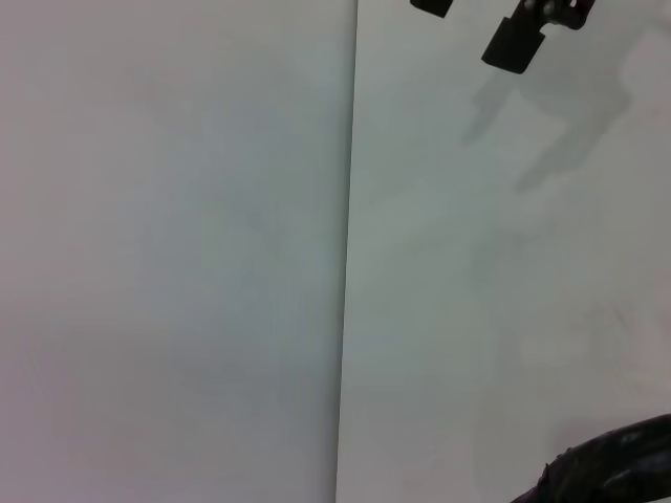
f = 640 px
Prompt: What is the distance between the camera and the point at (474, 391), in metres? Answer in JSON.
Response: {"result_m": 0.395}

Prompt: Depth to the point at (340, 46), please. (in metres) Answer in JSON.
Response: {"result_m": 0.548}

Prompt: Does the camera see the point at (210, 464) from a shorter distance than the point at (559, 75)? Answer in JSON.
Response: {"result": true}

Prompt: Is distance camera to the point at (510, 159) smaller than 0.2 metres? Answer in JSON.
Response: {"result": false}

